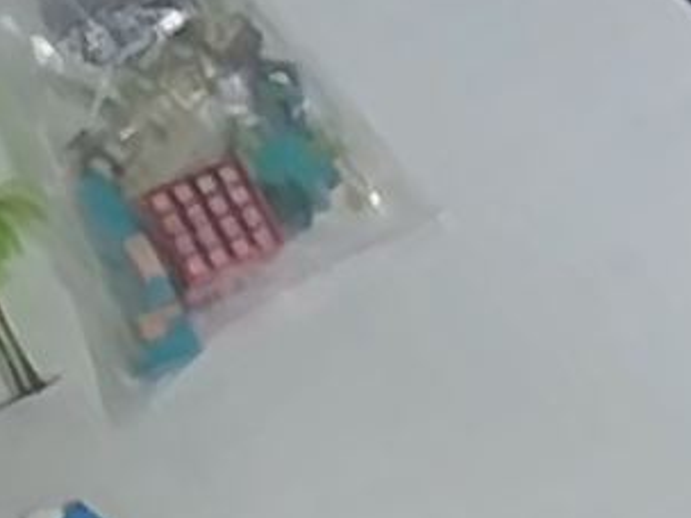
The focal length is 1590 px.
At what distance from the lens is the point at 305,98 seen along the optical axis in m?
0.616

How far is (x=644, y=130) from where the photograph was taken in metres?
0.633

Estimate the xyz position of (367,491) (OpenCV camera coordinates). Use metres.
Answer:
(0.007, 0.082, 0.563)

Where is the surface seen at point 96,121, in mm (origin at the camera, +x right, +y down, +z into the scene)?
(-92, -51, 581)

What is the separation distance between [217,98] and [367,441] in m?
0.138

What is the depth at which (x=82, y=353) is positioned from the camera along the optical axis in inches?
22.52

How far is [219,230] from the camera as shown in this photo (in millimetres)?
556

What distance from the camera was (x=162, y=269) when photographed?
0.555 m

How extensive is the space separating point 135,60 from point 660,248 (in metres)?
0.210

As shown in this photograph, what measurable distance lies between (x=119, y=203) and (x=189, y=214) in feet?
0.121

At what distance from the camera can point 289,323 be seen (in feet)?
1.884

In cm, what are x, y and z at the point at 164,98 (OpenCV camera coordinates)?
(-6.7, -5.9, 58.3)

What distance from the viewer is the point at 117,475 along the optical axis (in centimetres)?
55.8

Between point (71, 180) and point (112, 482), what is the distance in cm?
11.2

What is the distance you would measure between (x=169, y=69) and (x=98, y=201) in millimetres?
55

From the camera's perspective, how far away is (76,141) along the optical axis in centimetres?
58.0

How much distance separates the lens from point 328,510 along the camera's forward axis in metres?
0.559

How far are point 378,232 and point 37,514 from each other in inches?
6.32
